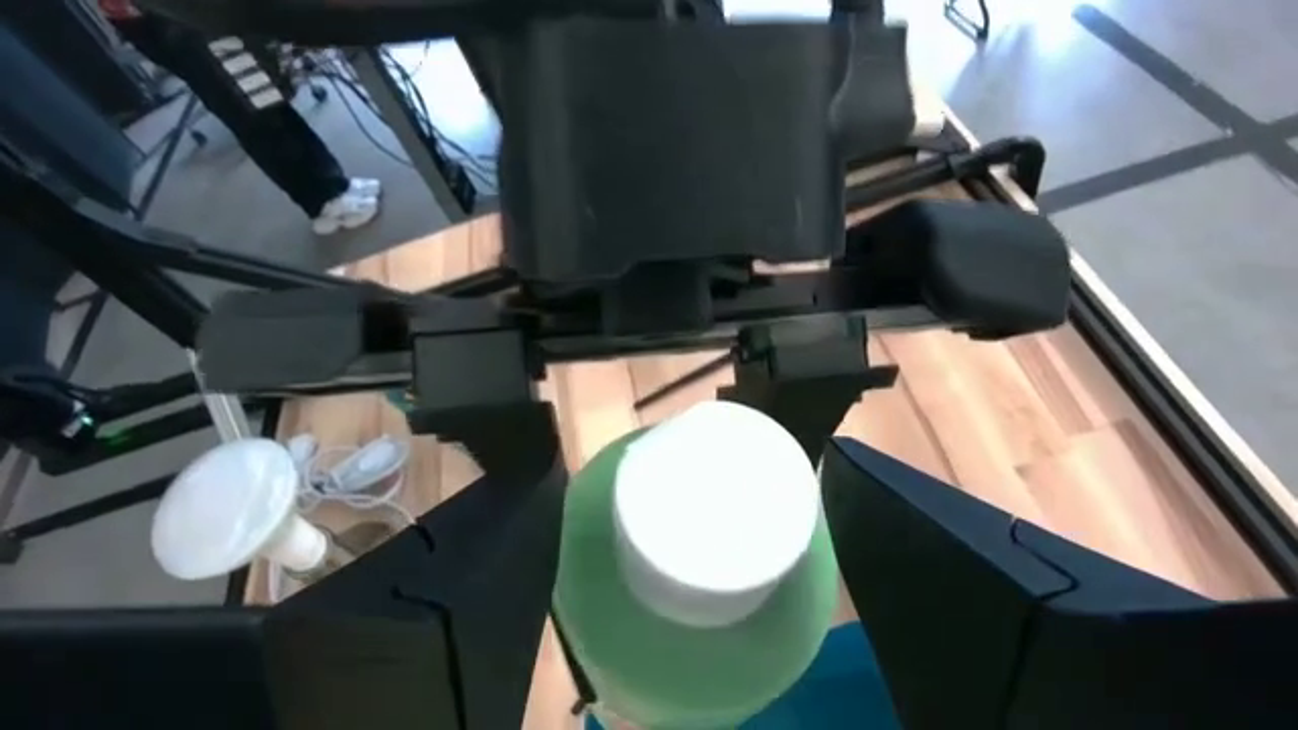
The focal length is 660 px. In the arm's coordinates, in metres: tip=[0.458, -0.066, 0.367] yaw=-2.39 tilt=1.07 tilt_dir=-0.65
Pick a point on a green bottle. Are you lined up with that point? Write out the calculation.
Green bottle: pixel (696, 587)
Where the gripper would land, going straight down: (709, 471)
Error right in the picture ≈ 0.000 m
Error up in the picture ≈ -0.025 m
Picture right, in the arm's axes = (cos(yaw), sin(yaw)) = (cos(-2.39), sin(-2.39)) = (-0.731, -0.683)
Picture up, in the arm's axes = (-sin(yaw), cos(yaw)) = (0.683, -0.731)
Move = error right × picture right + error up × picture up = 0.000 × (-0.731, -0.683) + (-0.025) × (0.683, -0.731) = (-0.017, 0.018) m
Target = tip + move = (0.458, -0.066) + (-0.017, 0.018) = (0.441, -0.048) m
Length of the move = √((-0.017)² + 0.018²) = 0.025 m
Lined up (within 0.02 m)? 0.025 ≥ 0.02, so no
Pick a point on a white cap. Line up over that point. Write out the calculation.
White cap: pixel (714, 487)
Where the gripper would land, going straight down: (709, 471)
Error right in the picture ≈ 0.005 m
Error up in the picture ≈ -0.013 m
Picture right, in the arm's axes = (cos(yaw), sin(yaw)) = (cos(-2.39), sin(-2.39)) = (-0.731, -0.683)
Picture up, in the arm's axes = (-sin(yaw), cos(yaw)) = (0.683, -0.731)
Move = error right × picture right + error up × picture up = 0.005 × (-0.731, -0.683) + (-0.013) × (0.683, -0.731) = (-0.013, 0.006) m
Target = tip + move = (0.458, -0.066) + (-0.013, 0.006) = (0.445, -0.060) m
Length of the move = √((-0.013)² + 0.006²) = 0.014 m
Lined up before the move (within 0.02 m)? 0.014 < 0.02, so yes
